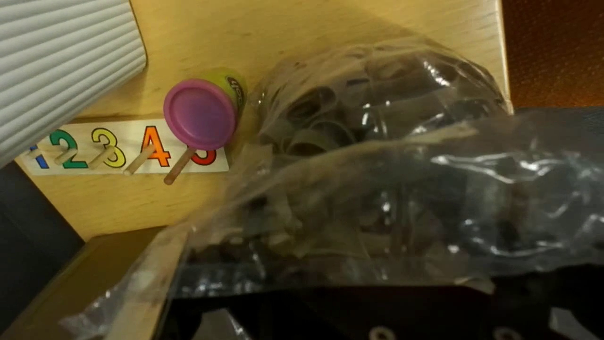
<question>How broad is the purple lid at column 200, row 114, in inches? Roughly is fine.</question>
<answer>2 in.</answer>
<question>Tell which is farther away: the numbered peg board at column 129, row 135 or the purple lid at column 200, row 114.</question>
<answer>The numbered peg board.</answer>
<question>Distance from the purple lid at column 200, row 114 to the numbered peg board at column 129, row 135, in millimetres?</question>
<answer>112 mm.</answer>
